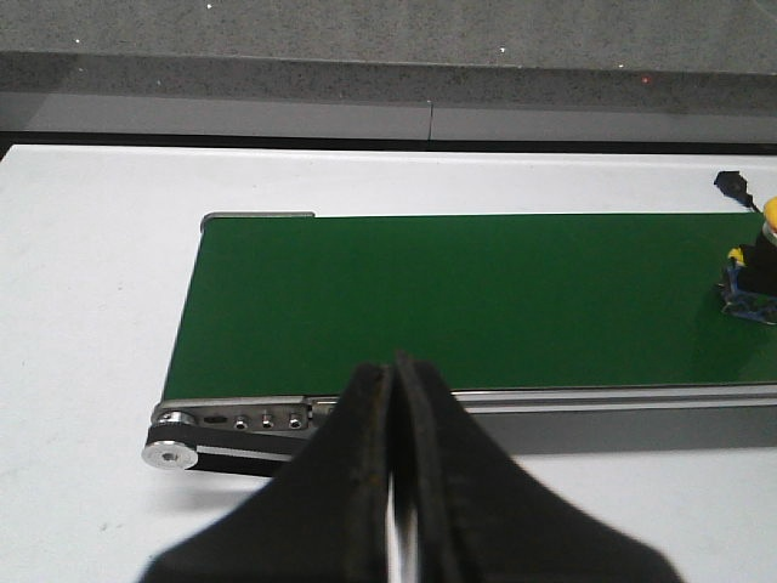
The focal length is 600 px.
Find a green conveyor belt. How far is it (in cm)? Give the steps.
Pixel: (516, 300)
Opposite edges: (185, 308), (716, 293)
Apparent size = √((716 − 185)² + (308 − 293)²) = 531 px
Real size ≈ 33.7 cm
Depth = focal length × real size ÷ apparent size = 600 × 33.7 ÷ 531 = 38.1 cm
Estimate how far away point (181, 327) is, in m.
0.355
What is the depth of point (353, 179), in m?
0.579
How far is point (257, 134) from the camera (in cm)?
60.1
